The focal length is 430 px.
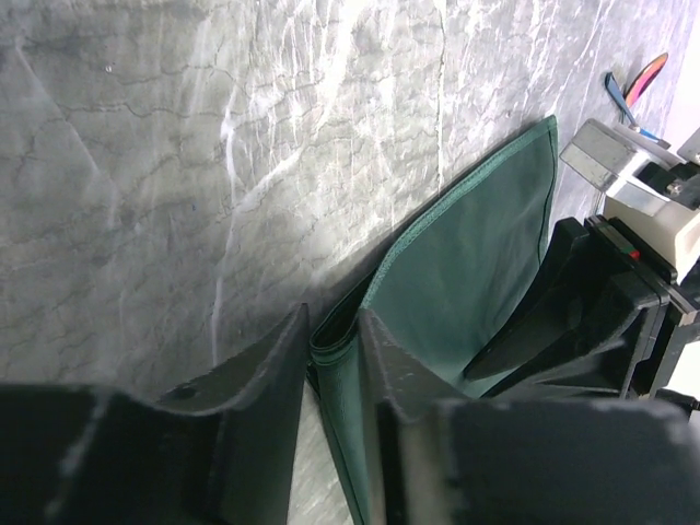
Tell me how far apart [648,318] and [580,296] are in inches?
2.20

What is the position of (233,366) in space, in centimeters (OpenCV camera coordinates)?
(-2.5, 2.2, 9.2)

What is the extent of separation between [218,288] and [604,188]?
17.0cm

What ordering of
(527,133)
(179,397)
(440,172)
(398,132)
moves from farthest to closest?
(527,133) > (440,172) > (398,132) > (179,397)

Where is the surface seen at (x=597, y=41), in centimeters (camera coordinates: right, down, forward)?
(18.4, -16.5, 31.2)

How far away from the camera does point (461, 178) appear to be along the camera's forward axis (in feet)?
0.724

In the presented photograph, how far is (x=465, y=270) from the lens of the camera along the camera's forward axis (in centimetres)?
24.8

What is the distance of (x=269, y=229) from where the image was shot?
0.140 metres

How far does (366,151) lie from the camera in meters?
0.163

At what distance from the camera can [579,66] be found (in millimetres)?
298

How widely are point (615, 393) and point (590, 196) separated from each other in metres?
0.232

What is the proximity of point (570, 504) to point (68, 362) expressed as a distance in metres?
0.114

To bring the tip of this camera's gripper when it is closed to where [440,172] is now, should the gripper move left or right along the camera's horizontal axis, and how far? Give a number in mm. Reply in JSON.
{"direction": "right", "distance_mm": 50}

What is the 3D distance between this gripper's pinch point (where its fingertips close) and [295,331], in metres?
0.021

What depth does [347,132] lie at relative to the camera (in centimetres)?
15.3

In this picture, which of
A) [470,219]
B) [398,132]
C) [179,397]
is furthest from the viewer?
[470,219]

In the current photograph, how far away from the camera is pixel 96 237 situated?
10.2 cm

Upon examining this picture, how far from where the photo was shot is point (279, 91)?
128 mm

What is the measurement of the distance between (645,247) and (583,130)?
69 millimetres

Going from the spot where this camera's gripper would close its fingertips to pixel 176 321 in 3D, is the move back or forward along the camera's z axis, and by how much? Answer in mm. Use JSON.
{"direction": "back", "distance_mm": 25}

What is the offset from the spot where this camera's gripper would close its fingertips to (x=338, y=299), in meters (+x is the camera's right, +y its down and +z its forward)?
(0.002, -0.004, 0.026)

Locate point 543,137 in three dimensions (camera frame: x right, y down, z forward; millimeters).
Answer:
(126, -83, 275)

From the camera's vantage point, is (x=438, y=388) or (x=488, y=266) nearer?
(x=438, y=388)

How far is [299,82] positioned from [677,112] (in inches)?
28.43

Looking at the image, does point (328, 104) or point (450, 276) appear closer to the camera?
point (328, 104)

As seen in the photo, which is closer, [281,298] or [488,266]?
[281,298]

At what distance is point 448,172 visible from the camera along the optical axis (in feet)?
0.691
